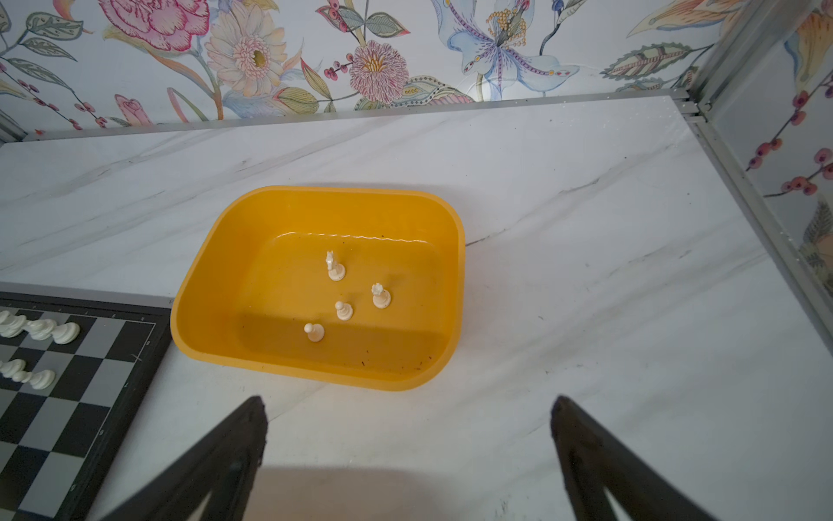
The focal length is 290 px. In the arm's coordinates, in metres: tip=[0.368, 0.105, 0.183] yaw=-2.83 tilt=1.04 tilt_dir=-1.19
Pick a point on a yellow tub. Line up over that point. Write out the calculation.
Yellow tub: at (258, 286)
Spot straight below the gripper: (428, 430)
Error right in the picture ≈ -0.181 m
Error up in the picture ≈ 0.131 m
Picture right, in the arm's axes = (cos(yaw), sin(yaw)) = (cos(-2.83), sin(-2.83)) = (-0.952, -0.307)
Picture up, in the arm's axes = (-sin(yaw), cos(yaw)) = (0.307, -0.952)
Move = error right × picture right + error up × picture up = -0.181 × (-0.952, -0.307) + 0.131 × (0.307, -0.952) = (0.213, -0.069) m
Target = tip + move = (0.368, 0.105) + (0.213, -0.069) = (0.581, 0.036) m
Distance to move = √(0.213² + (-0.069)²) = 0.224 m
Lined up already (within 0.02 m)? 0.224 ≥ 0.02, so no
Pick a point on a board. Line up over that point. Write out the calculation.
Board: at (65, 424)
Spot straight below the gripper: (428, 430)
Error right in the picture ≈ -0.310 m
Error up in the picture ≈ 0.006 m
Picture right, in the arm's axes = (cos(yaw), sin(yaw)) = (cos(-2.83), sin(-2.83)) = (-0.952, -0.307)
Picture up, in the arm's axes = (-sin(yaw), cos(yaw)) = (0.307, -0.952)
Move = error right × picture right + error up × picture up = -0.310 × (-0.952, -0.307) + 0.006 × (0.307, -0.952) = (0.297, 0.089) m
Target = tip + move = (0.368, 0.105) + (0.297, 0.089) = (0.665, 0.194) m
Distance to move = √(0.297² + 0.089²) = 0.310 m
Lined up already (within 0.02 m)? 0.310 ≥ 0.02, so no
